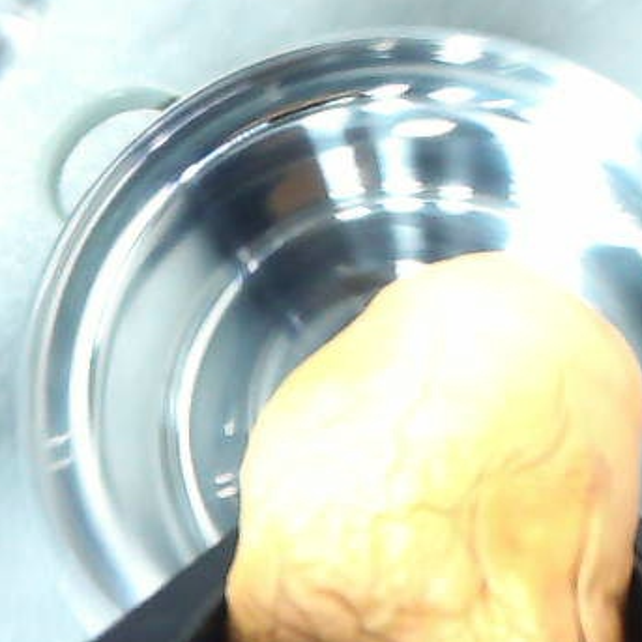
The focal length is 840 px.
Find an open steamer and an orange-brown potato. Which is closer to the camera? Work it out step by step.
Open steamer: pixel (294, 287), depth ≈ 37.2 cm
Orange-brown potato: pixel (435, 526), depth ≈ 8.5 cm
Comparison: 8.5 < 37.2
Closer to the camera: orange-brown potato
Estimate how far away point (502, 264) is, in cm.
11.0
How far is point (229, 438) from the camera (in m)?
0.361
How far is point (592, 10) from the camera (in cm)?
45.5
